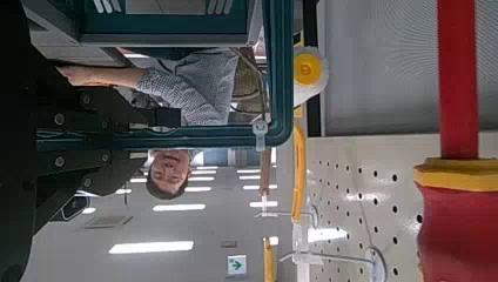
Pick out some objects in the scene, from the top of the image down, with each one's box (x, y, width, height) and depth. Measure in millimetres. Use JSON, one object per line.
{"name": "teal plastic frame", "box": [38, 0, 256, 150], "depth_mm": 120}
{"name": "red and yellow tool", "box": [415, 0, 83, 282], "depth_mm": 72}
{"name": "yellow handled tool", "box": [291, 125, 16, 98], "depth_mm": 246}
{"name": "white pegboard", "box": [307, 133, 191, 149], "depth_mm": 283}
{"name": "ceiling light", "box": [153, 204, 53, 8], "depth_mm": 3807}
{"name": "ceiling light", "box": [308, 228, 40, 15], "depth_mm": 408}
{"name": "ceiling light", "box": [109, 241, 85, 13], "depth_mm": 3313}

